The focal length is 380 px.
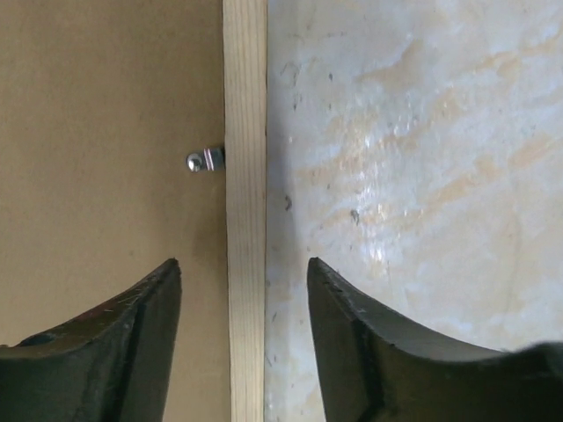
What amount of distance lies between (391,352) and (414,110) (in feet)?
0.384

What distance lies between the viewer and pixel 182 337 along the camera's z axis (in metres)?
0.179

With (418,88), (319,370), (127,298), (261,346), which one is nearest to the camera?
(127,298)

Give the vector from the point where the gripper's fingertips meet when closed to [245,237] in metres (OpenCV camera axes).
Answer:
(-0.001, -0.010, 0.014)

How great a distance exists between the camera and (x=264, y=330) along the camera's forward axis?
0.182 metres

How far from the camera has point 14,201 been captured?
15.3 cm

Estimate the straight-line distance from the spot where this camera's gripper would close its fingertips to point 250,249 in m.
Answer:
0.017

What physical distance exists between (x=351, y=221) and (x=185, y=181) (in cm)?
7.4

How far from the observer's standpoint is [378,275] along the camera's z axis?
0.178 metres

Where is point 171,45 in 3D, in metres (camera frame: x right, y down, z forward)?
(-0.042, -0.063, 0.141)

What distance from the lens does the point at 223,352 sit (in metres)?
0.184

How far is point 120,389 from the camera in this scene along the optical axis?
0.257 feet

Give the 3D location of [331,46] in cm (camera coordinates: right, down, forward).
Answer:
(1.9, -6.4, 14.9)

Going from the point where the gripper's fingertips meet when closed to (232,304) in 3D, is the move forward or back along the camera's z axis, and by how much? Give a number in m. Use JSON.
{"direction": "forward", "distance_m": 0.025}

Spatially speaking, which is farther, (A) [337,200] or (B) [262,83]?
(A) [337,200]

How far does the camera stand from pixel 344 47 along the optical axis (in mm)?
150

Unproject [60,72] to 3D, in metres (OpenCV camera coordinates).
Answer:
(-0.086, -0.054, 0.142)

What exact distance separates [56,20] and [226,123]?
0.246 ft

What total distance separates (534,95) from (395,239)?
3.12 inches

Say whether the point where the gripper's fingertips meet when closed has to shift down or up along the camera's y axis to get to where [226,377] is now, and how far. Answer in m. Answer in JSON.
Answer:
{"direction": "down", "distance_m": 0.062}

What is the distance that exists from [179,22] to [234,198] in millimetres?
70

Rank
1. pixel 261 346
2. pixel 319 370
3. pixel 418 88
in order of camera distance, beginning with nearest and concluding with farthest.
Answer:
pixel 319 370
pixel 418 88
pixel 261 346

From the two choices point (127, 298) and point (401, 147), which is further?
point (401, 147)

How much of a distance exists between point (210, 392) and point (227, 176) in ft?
0.374

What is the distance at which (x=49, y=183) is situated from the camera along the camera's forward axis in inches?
6.00

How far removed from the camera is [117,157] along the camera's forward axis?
15.2cm

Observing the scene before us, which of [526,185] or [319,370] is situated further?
[526,185]
